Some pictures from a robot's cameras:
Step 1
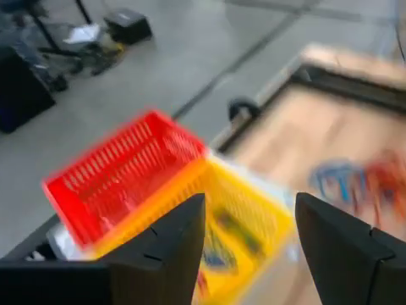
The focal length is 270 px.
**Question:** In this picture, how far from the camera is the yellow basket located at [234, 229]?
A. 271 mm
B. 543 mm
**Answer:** A

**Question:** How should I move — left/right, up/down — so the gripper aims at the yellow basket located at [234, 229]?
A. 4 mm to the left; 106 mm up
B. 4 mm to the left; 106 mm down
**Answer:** B

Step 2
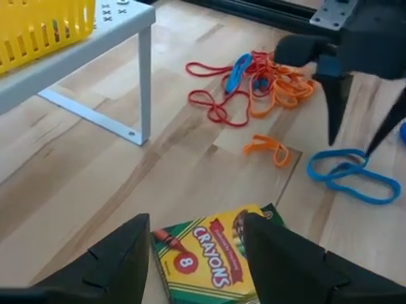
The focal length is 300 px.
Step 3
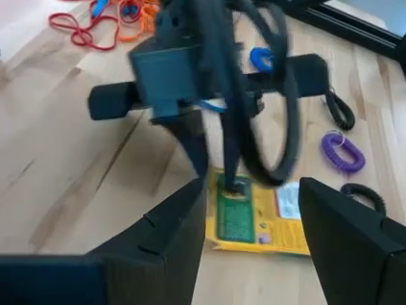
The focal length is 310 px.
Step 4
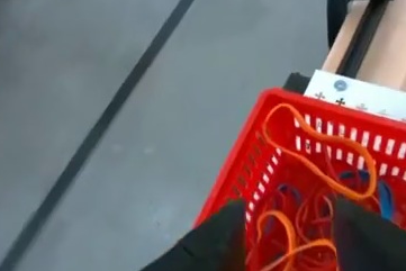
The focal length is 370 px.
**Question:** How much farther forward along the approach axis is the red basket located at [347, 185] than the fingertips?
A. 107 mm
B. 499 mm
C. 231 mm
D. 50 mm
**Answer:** A

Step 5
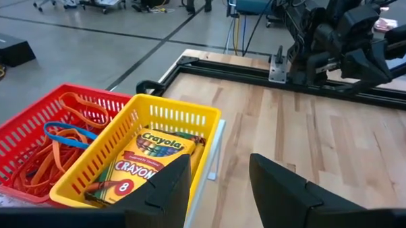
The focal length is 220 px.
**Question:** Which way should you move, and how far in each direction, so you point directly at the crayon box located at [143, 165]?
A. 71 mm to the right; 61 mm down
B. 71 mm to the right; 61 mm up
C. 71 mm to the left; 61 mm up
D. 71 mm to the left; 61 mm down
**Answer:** D

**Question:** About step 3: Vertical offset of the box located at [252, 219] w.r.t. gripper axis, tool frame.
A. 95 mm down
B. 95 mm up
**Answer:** A

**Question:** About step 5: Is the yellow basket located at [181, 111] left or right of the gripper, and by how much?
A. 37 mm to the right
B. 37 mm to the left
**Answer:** B

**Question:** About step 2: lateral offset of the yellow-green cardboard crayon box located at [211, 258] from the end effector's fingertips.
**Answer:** 19 mm to the right

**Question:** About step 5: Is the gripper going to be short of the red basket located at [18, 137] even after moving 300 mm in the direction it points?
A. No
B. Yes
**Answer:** A

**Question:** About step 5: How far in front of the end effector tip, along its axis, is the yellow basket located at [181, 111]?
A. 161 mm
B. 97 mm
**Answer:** A

